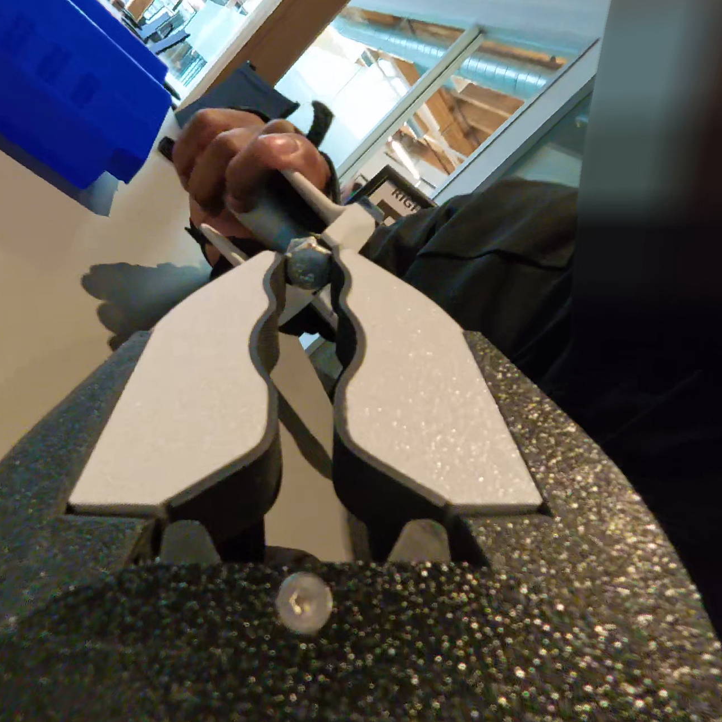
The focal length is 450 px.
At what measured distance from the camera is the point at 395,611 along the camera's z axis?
0.180 feet

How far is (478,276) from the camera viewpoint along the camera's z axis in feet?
1.30

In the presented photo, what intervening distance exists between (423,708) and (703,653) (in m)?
0.03

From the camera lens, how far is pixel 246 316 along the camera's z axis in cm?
9.8

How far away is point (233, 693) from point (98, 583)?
2.0cm

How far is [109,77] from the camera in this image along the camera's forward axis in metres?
0.27

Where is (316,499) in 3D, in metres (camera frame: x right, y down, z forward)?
(-0.030, 0.082, 0.291)

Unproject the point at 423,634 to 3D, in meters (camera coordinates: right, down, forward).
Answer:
(0.006, 0.028, 0.054)

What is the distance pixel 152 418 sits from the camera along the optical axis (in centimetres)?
7.5

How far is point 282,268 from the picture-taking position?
0.12 metres

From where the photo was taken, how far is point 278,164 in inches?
7.81

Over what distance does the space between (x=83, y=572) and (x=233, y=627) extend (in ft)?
0.07

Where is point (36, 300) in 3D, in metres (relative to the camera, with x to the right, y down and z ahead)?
(-0.156, -0.029, 0.197)

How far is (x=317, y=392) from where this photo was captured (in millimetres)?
419

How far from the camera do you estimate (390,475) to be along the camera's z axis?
7.1cm
